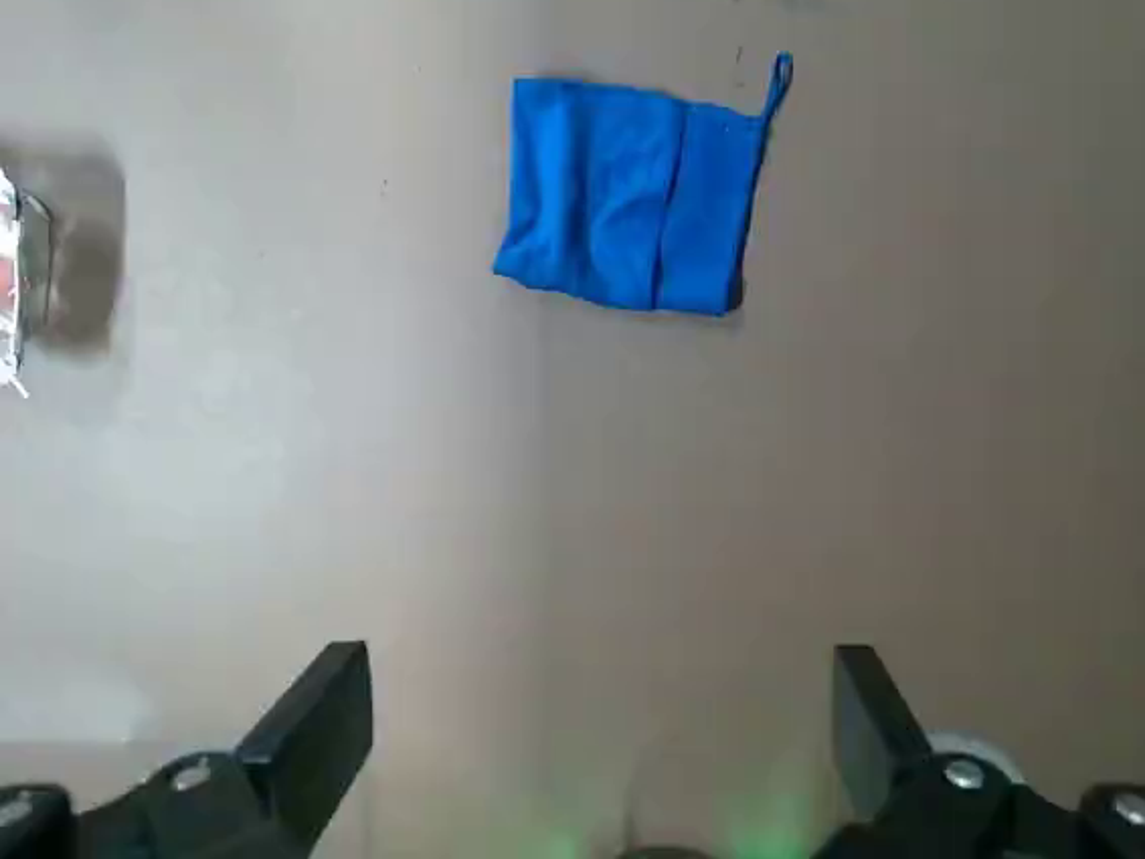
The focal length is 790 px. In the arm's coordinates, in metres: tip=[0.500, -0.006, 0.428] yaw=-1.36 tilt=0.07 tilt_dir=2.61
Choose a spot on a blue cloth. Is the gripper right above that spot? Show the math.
Blue cloth: at (632, 197)
Spot straight below the gripper: (668, 354)
Offset right in the picture ≈ -0.024 m
Offset up in the picture ≈ 0.113 m
Picture right, in the arm's axes = (cos(yaw), sin(yaw)) = (cos(-1.36), sin(-1.36)) = (0.209, -0.978)
Picture up, in the arm's axes = (-sin(yaw), cos(yaw)) = (0.978, 0.209)
Move = offset right * picture right + offset up * picture up = -0.024 * (0.209, -0.978) + 0.113 * (0.978, 0.209) = (0.105, 0.047) m
New position = tip + move = (0.500, -0.006) + (0.105, 0.047) = (0.605, 0.041) m
Length of the move = sqrt(0.105^2 + 0.047^2) = 0.115 m
Lined up (within 0.02 m)? 0.115 >= 0.02, so no
